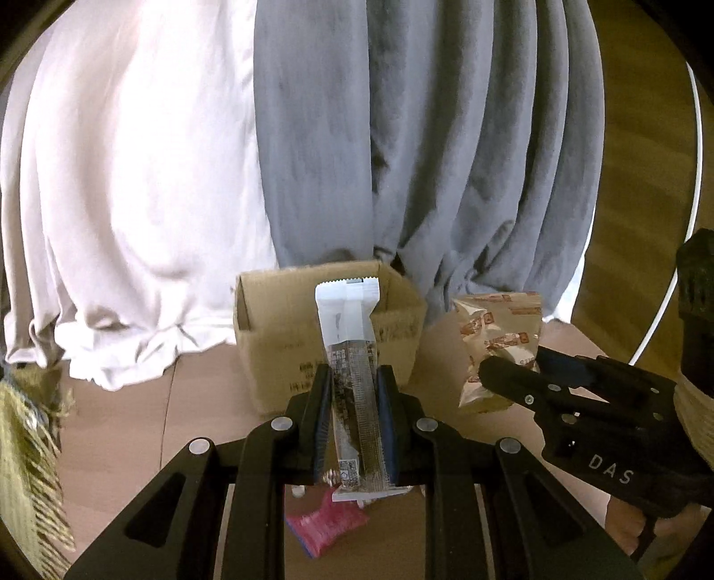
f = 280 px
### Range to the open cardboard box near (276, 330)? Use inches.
around 11 inches

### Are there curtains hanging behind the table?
Yes, pale and grey curtains hang behind it.

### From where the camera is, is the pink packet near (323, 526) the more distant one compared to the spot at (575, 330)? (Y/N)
N

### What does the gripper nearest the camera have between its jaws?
It has a long, narrow packet with a white top and a partly see-through body showing something brown.

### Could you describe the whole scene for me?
A black gripper is held over a brownish surface with a cardboard box and a few small items on it, including something bright pink. Another black gripper reaches in from the right beside a tan packet with reddish markings. White and grey curtains hang in the background, with a brown wood-like panel on the right and a fringed yellowish cloth at the lower left.

